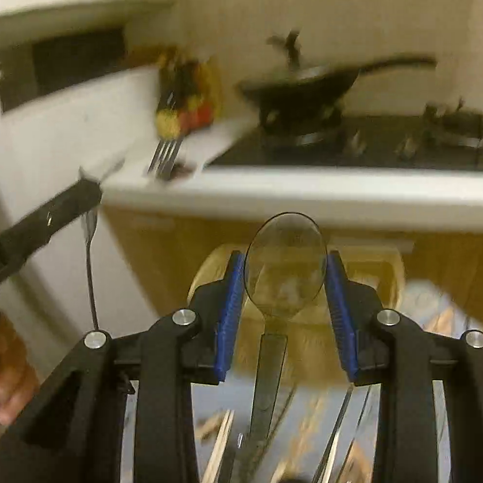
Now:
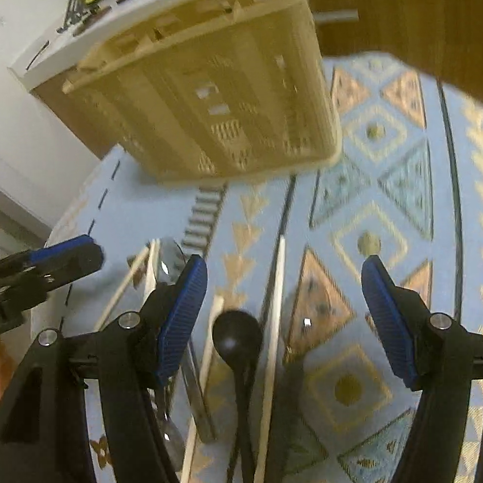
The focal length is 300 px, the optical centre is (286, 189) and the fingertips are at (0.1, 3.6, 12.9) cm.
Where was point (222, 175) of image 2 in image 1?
[295, 379]
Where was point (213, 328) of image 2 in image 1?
out of view
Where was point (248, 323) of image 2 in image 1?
out of view
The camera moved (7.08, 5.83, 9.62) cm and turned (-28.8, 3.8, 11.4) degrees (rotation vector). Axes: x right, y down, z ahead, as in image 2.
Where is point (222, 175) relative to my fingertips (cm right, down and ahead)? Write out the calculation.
Same point in image 1: (295, 379)
Lens distortion: too large to triangulate
Depth ≈ 25.8 cm
Right of the camera = (x − centre x) × depth / focal length = (222 − 286) × 25.8 / 300 = -5.5 cm
Down from the camera = (y − centre y) × depth / focal length = (175 − 189) × 25.8 / 300 = -1.2 cm
Offset = (right, down, depth) − fingertips = (-5.5, -1.2, 25.8) − (0.1, 3.6, 12.9) = (-5.6, -4.8, 12.9) cm
Between the fingers? no
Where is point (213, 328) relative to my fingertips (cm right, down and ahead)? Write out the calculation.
Same point in image 1: out of view, so can't triangulate
Depth ≈ 18.2 cm
Right of the camera ≈ -4.9 cm
Down from the camera ≈ 9.3 cm
Offset = (right, down, depth) − fingertips = (-4.9, 9.3, 18.2) − (0.1, 3.6, 12.9) = (-5.0, 5.7, 5.3) cm
Between the fingers? no
